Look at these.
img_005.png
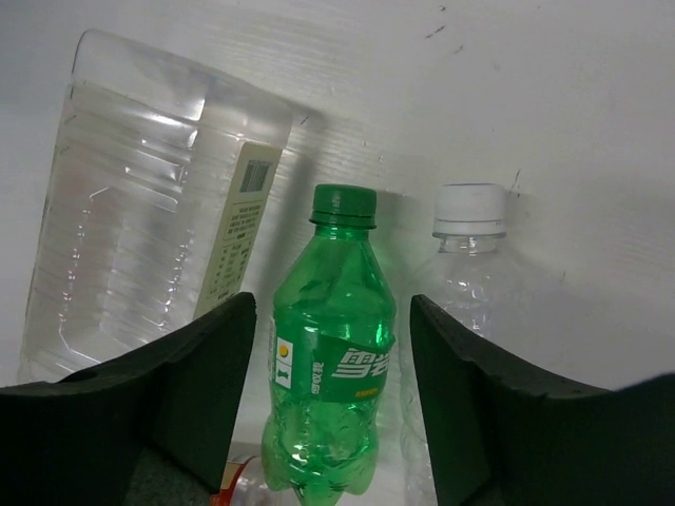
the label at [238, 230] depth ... 19.7 cm
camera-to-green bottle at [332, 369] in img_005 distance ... 18.2 cm
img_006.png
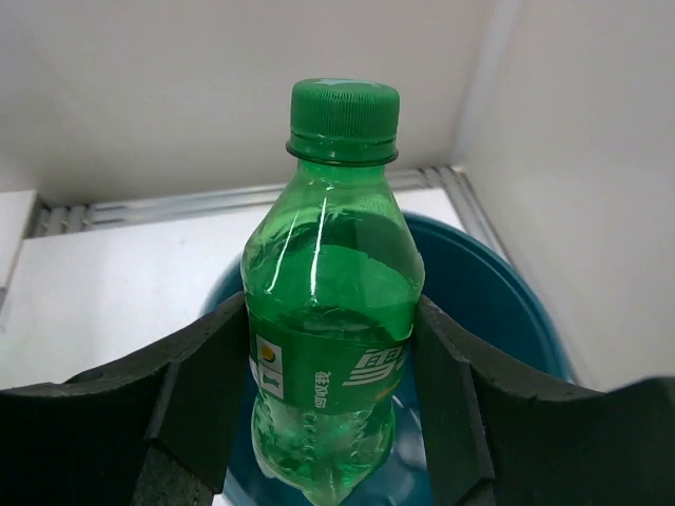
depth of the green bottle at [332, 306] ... 11.4 cm
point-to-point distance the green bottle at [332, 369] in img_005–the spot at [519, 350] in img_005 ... 10.9 cm
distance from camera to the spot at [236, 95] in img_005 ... 16.9 cm
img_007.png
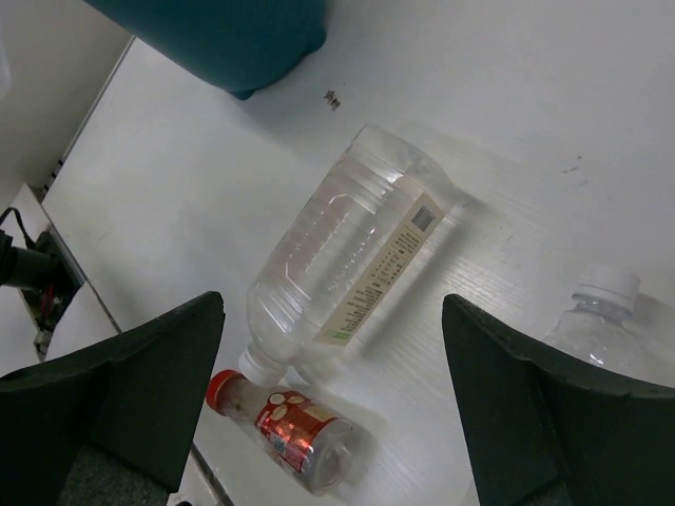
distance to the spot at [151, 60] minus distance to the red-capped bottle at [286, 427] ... 40.1 cm
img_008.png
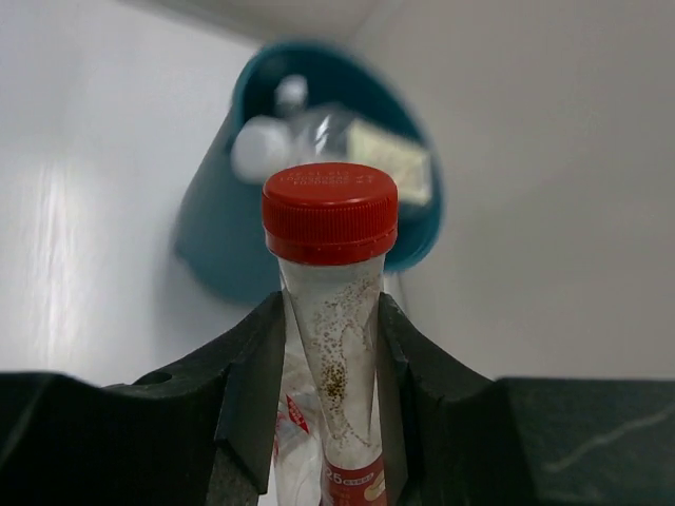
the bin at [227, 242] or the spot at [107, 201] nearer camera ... The bin at [227, 242]
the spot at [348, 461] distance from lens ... 14.7 cm
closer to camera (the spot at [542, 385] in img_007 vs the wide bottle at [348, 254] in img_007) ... The spot at [542, 385] in img_007
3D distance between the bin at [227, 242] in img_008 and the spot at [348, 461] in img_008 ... 29.9 cm
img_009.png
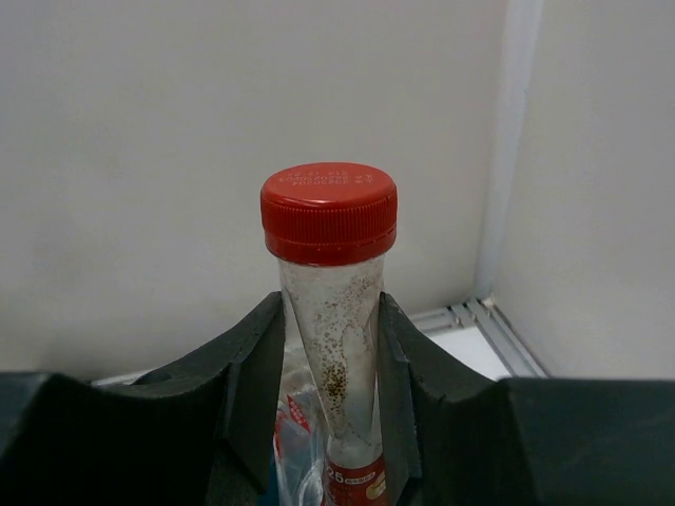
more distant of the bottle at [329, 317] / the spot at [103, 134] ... The spot at [103, 134]
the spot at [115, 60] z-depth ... 43.1 cm
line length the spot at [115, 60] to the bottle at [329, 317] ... 44.8 cm
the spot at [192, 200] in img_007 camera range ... 53.8 cm
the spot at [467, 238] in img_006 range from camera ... 32.4 cm
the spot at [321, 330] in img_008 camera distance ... 12.3 cm
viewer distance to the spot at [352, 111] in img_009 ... 52.9 cm
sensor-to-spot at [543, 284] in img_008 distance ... 56.3 cm
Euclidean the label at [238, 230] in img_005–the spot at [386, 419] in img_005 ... 14.2 cm
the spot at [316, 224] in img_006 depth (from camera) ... 11.5 cm
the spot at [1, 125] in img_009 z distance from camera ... 43.9 cm
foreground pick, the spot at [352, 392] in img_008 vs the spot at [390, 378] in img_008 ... The spot at [390, 378] in img_008
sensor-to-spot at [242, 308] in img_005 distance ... 13.1 cm
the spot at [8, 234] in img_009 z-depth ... 50.7 cm
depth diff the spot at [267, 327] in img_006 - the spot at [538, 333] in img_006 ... -16.7 cm
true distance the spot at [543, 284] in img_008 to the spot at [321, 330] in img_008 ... 52.0 cm
